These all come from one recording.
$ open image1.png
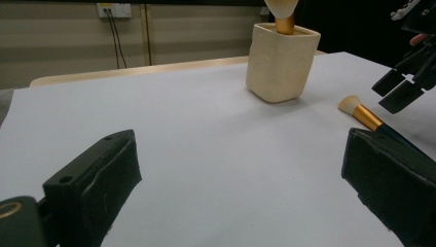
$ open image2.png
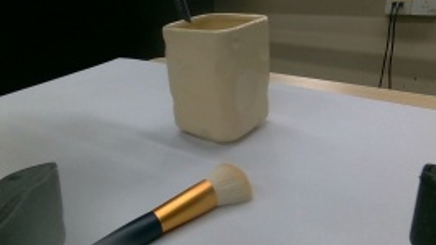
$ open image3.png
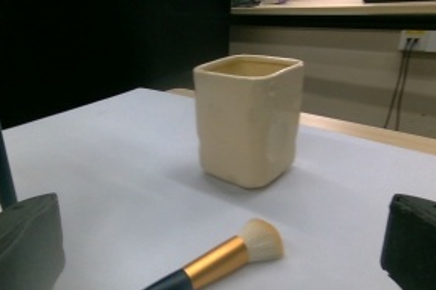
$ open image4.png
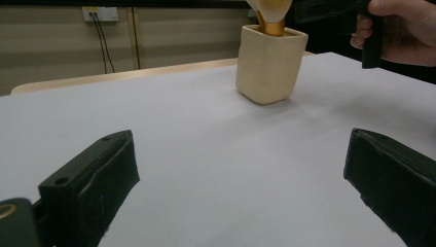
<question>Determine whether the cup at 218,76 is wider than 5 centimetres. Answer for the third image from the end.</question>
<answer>yes</answer>
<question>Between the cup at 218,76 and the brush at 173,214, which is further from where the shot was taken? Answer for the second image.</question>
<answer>the cup</answer>
